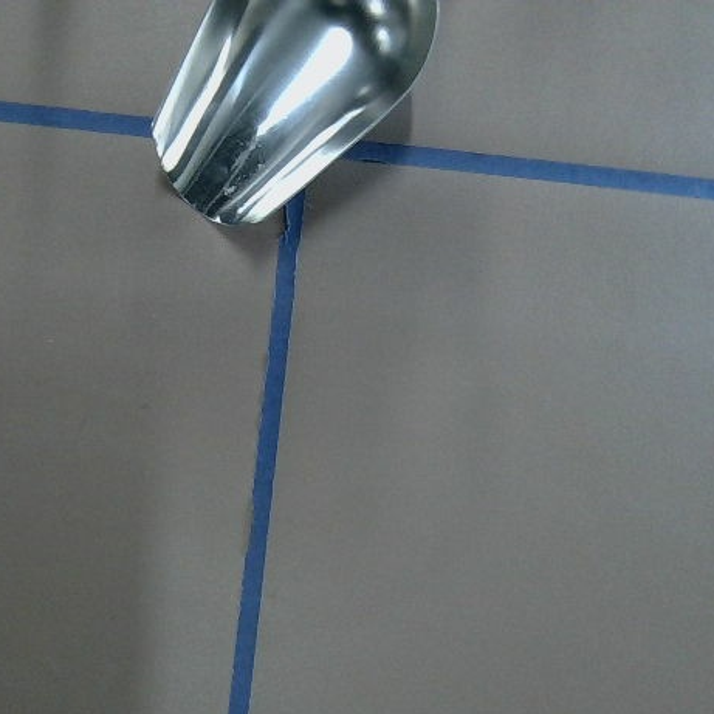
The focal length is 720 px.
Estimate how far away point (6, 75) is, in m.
0.356
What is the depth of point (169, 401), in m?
0.359
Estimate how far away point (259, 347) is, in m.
0.359
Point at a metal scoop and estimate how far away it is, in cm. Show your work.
Pixel: (282, 81)
Edges: (158, 112), (387, 112)
Apparent span = 387 − 158 = 229 px
True span ≈ 10.8 cm
Depth = focal length × true span ÷ apparent span = 720 × 10.8 ÷ 229 = 34.0 cm
